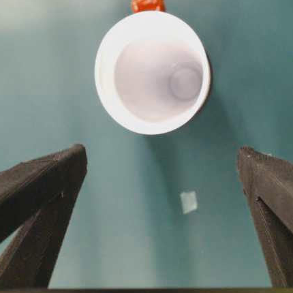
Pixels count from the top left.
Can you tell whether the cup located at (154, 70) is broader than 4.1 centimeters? Yes
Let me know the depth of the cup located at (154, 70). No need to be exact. The depth is 32 centimeters.
